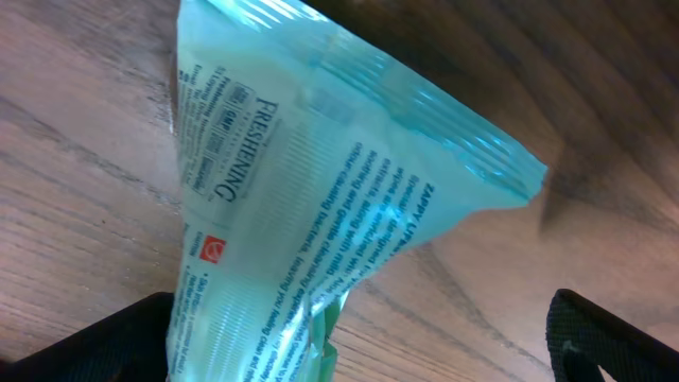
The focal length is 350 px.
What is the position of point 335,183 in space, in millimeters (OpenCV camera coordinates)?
(-1, -1, 61)

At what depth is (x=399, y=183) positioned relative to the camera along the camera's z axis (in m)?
0.06

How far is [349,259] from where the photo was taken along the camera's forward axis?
2.52 inches

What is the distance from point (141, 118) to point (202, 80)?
1.66 inches

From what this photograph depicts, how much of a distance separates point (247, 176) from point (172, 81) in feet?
0.15

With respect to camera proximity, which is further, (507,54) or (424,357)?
(424,357)

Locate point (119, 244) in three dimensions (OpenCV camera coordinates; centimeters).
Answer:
(-7.3, 1.8, 11.3)

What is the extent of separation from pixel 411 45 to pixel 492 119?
0.100ft

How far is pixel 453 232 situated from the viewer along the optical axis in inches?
4.40

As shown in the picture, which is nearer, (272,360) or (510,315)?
(272,360)

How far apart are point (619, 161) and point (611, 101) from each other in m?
0.02

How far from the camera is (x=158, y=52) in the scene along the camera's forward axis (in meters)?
0.08

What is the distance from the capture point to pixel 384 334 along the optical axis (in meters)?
0.14

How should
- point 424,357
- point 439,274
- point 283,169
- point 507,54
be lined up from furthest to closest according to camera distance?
point 424,357 > point 439,274 > point 507,54 > point 283,169

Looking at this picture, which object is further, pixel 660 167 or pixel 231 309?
pixel 660 167

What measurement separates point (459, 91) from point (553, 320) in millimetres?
65

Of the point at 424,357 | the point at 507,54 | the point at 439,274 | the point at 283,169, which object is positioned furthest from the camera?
the point at 424,357

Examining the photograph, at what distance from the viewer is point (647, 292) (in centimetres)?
12.7

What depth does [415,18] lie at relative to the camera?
0.08 meters

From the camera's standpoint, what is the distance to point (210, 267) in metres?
0.06

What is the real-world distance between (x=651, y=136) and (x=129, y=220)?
0.515 ft

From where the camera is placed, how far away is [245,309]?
6.4 centimetres

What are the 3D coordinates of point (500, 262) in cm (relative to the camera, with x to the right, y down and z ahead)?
(5.5, 2.5, 11.8)
